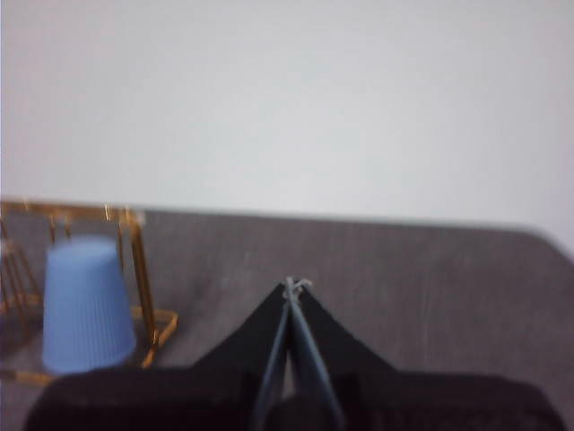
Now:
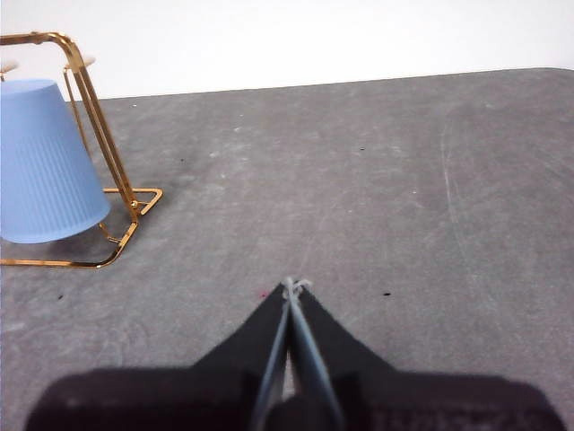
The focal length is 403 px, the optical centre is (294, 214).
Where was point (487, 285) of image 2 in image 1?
out of view
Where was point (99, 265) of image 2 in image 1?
hidden
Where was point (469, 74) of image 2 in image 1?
[452, 224]
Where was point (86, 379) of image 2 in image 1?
on the gripper
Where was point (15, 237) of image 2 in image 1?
[58, 366]
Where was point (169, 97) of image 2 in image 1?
[189, 211]
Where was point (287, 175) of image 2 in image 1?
hidden
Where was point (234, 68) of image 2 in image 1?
[250, 194]
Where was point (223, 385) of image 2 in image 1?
on the gripper
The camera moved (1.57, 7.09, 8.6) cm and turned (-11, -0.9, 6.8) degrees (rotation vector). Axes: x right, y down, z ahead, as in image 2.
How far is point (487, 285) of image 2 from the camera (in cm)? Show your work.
In image 1: out of view, so can't triangulate
Estimated depth: about 28.6 cm
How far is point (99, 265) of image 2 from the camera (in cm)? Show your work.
In image 1: hidden, so can't triangulate
Estimated depth: about 33.9 cm
